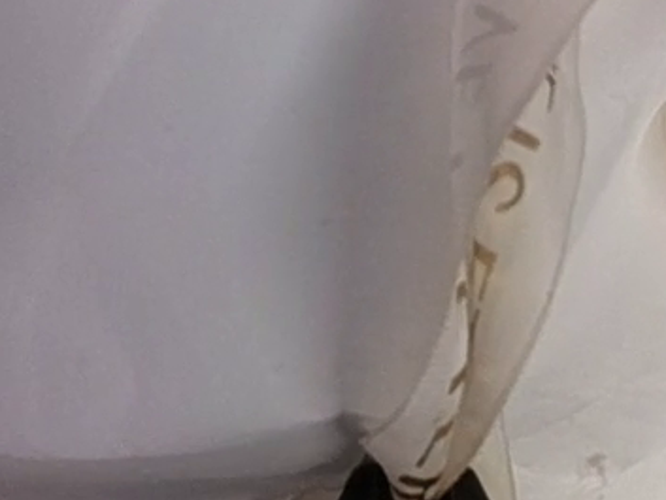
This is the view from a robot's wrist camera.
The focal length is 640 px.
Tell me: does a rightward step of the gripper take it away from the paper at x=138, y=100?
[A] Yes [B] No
A
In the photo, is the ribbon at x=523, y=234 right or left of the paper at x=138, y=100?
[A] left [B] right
B
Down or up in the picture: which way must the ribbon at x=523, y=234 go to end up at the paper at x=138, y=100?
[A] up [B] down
A
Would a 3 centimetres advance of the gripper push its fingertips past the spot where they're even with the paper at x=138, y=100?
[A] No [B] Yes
A
